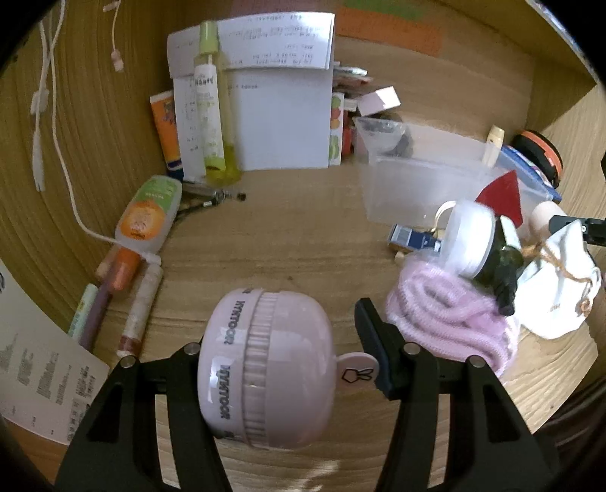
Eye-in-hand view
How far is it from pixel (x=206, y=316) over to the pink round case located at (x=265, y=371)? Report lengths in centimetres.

10.8 cm

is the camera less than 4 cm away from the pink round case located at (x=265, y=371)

no

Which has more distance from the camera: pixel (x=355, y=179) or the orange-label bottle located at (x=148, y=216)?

pixel (x=355, y=179)

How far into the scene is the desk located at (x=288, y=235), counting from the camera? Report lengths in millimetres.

211 mm

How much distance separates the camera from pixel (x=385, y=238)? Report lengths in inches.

8.2 in

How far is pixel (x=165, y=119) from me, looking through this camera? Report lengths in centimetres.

21.1 cm

